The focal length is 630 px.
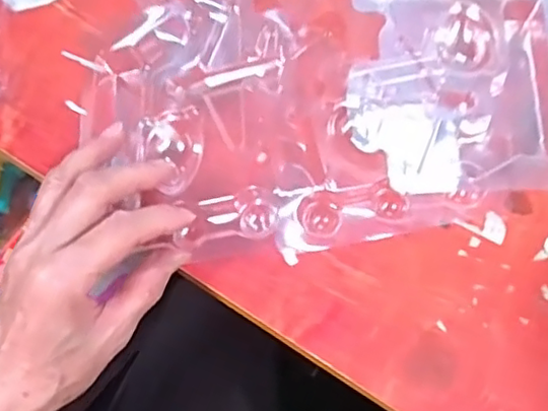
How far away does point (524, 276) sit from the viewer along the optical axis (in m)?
0.386

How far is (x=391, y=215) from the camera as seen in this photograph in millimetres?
366

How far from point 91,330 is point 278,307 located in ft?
0.360

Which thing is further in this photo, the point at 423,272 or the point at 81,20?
the point at 81,20

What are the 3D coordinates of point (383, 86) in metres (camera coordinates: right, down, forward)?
(0.068, -0.073, 0.413)

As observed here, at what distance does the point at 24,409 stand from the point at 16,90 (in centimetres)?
21.4

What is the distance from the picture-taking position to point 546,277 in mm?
387

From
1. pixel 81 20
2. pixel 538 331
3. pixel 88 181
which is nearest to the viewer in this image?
pixel 88 181

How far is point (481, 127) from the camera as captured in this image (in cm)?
40.8

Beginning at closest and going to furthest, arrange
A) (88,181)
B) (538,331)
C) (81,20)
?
(88,181)
(538,331)
(81,20)

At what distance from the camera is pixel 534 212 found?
402 millimetres

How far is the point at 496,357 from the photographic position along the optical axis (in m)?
0.366

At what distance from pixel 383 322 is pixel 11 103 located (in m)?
0.275

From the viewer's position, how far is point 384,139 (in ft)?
1.316

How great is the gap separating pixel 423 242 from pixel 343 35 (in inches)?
5.67

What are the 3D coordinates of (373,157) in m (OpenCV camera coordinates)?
(0.061, -0.028, 0.396)

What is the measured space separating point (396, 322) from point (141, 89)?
21.7 centimetres

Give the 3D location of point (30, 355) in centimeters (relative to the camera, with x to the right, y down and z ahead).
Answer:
(-12.1, 7.4, 30.0)

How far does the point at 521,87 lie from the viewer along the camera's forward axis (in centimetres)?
42.2

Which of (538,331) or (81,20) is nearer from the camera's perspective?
(538,331)

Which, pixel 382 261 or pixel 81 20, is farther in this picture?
pixel 81 20

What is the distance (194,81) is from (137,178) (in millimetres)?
80

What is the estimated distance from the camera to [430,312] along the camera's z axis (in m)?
0.374
